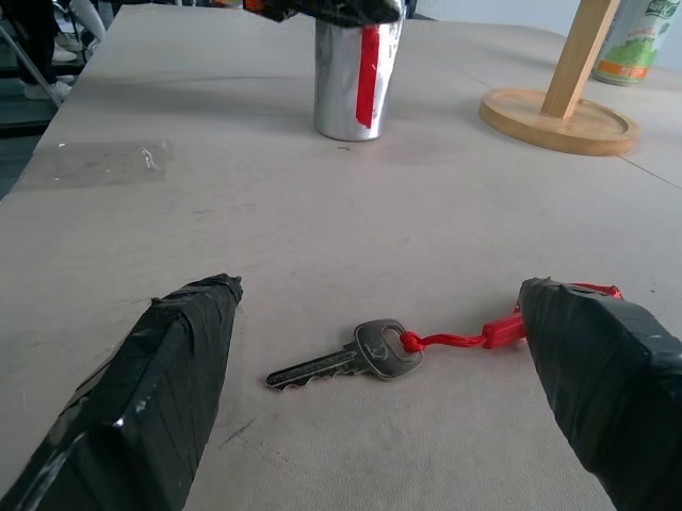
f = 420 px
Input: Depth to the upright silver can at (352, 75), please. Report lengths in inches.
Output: about 10.7 in
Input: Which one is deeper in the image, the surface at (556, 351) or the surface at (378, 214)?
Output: the surface at (378, 214)
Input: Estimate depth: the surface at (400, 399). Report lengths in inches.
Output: about 5.3 in
